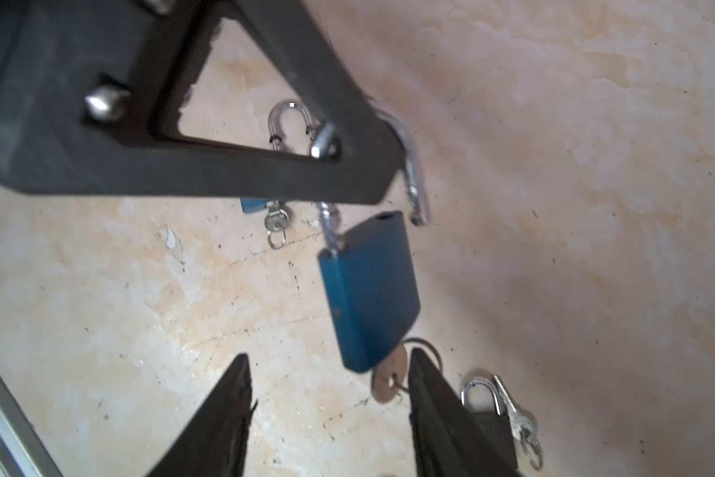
The key at (522, 425) stays put; if you carried the padlock at (366, 258) there, would you move it right or left across the image?
A) right
B) left

A)

Which is it for the padlock at (366, 258) to reach the key at (522, 425): farther from the camera, or closer to it?
A) farther
B) closer

A)

To place the padlock at (366, 258) at the key at (522, 425), would a person move it down or up in the picture?
A) down
B) up

A)

